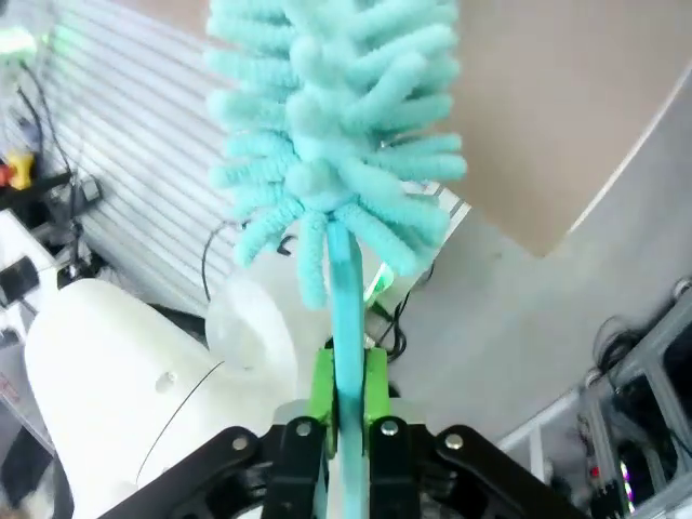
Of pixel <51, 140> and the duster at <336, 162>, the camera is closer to the duster at <336, 162>.
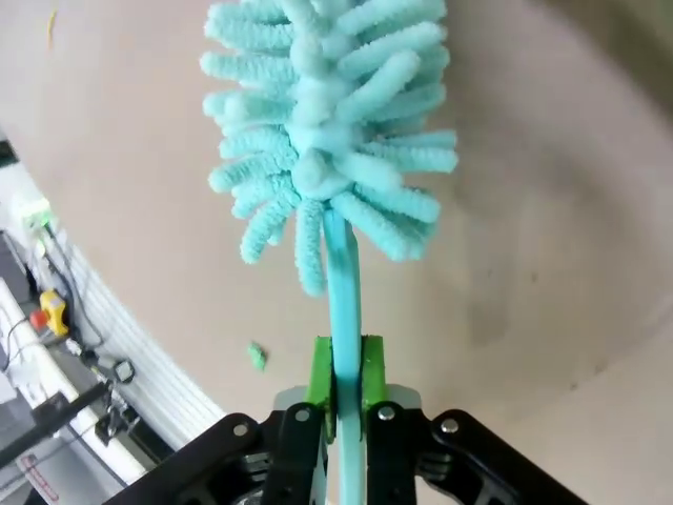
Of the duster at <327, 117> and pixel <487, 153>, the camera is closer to the duster at <327, 117>.
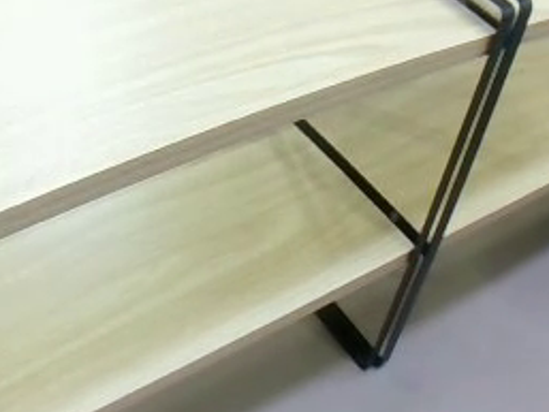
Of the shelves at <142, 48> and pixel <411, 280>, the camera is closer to the shelves at <142, 48>.
